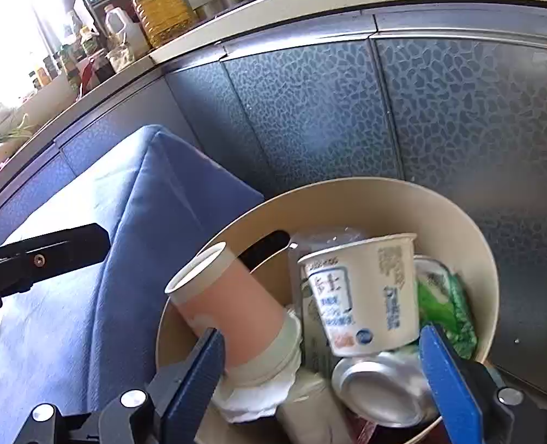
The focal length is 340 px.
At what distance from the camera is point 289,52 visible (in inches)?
17.69

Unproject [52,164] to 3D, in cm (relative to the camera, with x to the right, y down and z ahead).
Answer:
(-62.9, -17.0, 78.7)

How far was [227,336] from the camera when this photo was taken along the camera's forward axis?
0.668 ft

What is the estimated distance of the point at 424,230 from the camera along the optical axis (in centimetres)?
22.0

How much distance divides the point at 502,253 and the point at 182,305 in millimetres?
386

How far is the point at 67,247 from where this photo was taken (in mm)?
126

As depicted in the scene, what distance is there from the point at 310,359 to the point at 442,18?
12.49 inches

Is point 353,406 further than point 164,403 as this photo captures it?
Yes

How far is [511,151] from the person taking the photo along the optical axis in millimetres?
272

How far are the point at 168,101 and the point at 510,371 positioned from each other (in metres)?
1.113

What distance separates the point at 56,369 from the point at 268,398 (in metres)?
0.140

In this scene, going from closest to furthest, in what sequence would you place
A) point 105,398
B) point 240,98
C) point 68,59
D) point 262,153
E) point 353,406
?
point 105,398 → point 353,406 → point 240,98 → point 262,153 → point 68,59

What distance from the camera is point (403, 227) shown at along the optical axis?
0.772 feet

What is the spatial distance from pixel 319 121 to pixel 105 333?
17.11 inches

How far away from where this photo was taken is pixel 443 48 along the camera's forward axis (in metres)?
0.266

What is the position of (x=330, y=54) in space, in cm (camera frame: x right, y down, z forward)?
(6.7, -22.0, 39.4)

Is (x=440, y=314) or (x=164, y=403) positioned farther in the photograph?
(x=440, y=314)

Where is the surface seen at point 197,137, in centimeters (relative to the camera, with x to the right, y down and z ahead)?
(-24.5, -26.9, 102.1)

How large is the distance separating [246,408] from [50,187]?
89.9 cm

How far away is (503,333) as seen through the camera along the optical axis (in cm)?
44.4

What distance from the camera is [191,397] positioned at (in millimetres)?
84

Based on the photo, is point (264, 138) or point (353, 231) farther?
point (264, 138)

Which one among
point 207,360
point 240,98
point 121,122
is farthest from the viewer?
point 121,122
